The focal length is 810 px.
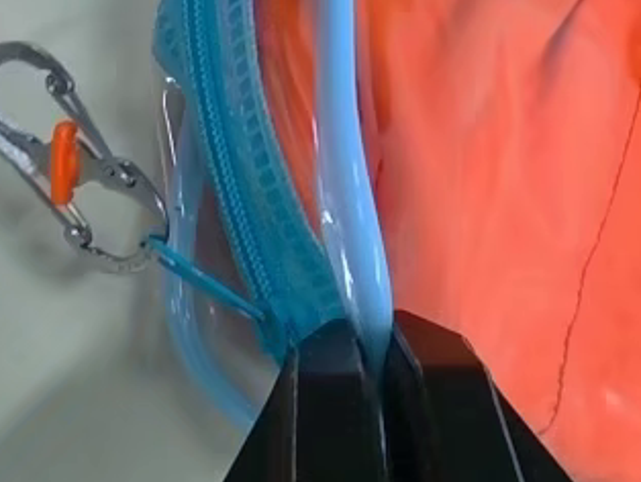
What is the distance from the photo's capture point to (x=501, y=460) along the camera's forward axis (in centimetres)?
6.8

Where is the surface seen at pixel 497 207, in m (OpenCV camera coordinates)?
(0.029, -0.005, 0.130)

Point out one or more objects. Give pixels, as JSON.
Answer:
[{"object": "small metal clip", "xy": [70, 182]}]

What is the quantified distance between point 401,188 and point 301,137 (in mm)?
22

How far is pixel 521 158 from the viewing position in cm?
13.6

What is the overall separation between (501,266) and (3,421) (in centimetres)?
8.4

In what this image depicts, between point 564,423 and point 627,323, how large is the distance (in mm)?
24

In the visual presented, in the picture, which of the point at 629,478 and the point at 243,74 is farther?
the point at 629,478

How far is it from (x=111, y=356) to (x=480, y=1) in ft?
0.285

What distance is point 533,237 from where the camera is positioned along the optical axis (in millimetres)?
135

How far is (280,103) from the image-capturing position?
0.350 ft

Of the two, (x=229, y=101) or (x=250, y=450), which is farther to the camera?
(x=229, y=101)

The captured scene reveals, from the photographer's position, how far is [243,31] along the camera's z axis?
10.1cm

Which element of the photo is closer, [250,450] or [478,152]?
[250,450]

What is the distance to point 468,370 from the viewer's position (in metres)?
0.076

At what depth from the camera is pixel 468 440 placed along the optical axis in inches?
2.71

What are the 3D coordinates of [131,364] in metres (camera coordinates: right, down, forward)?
(-0.031, 0.021, 0.134)

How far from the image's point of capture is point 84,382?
0.434ft
